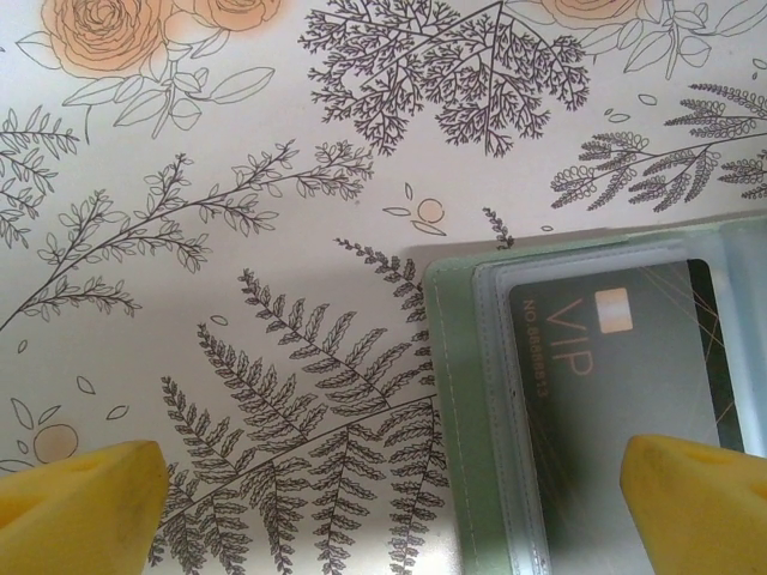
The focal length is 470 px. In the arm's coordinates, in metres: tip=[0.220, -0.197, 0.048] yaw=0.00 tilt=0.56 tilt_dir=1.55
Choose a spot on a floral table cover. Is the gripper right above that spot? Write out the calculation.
Floral table cover: at (237, 179)
Spot straight below the gripper: (394, 426)
Gap right in the picture ≈ -0.045 m
Gap up in the picture ≈ 0.071 m
Picture right, in the arm's axes = (cos(yaw), sin(yaw)) = (cos(0.00), sin(0.00)) = (1.000, 0.000)
Picture up, in the arm's axes = (-sin(yaw), cos(yaw)) = (0.000, 1.000)
Move = gap right × picture right + gap up × picture up = -0.045 × (1.000, 0.000) + 0.071 × (0.000, 1.000) = (-0.045, 0.071) m
New position = tip + move = (0.220, -0.197) + (-0.045, 0.071) = (0.175, -0.126) m
Distance to move = √((-0.045)² + 0.071²) = 0.084 m
Lined up (within 0.02 m)? 0.084 ≥ 0.02, so no
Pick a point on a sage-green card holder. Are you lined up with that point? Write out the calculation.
Sage-green card holder: at (573, 347)
Spot straight below the gripper: (394, 426)
Gap right in the picture ≈ 0.046 m
Gap up in the picture ≈ 0.021 m
Picture right, in the arm's axes = (cos(yaw), sin(yaw)) = (cos(0.00), sin(0.00)) = (1.000, 0.000)
Picture up, in the arm's axes = (-sin(yaw), cos(yaw)) = (0.000, 1.000)
Move = gap right × picture right + gap up × picture up = 0.046 × (1.000, 0.000) + 0.021 × (0.000, 1.000) = (0.046, 0.021) m
New position = tip + move = (0.220, -0.197) + (0.046, 0.021) = (0.266, -0.176) m
Distance to move = √(0.046² + 0.021²) = 0.051 m
Lined up (within 0.02 m)? 0.051 ≥ 0.02, so no
